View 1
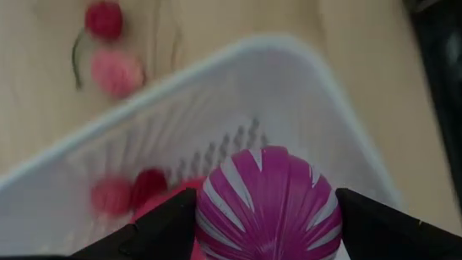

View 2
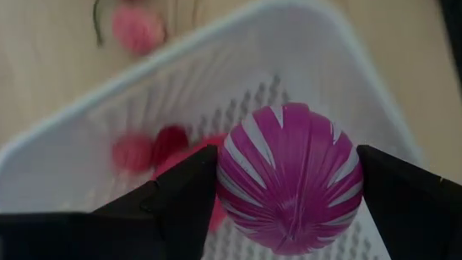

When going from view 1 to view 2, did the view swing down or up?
down

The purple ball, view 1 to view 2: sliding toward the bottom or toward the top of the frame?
toward the top

